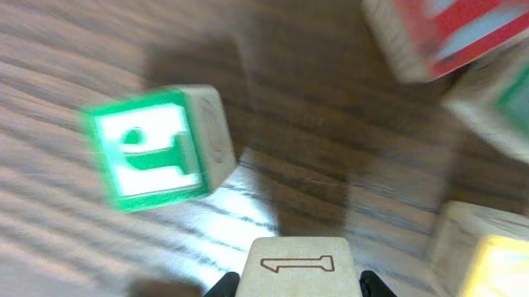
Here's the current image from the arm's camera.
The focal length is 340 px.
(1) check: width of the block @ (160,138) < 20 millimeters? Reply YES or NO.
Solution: NO
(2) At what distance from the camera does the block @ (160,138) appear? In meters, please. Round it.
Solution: 0.09 meters
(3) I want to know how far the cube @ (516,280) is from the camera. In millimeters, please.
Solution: 95 millimeters
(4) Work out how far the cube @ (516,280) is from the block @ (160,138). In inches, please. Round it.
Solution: 4 inches
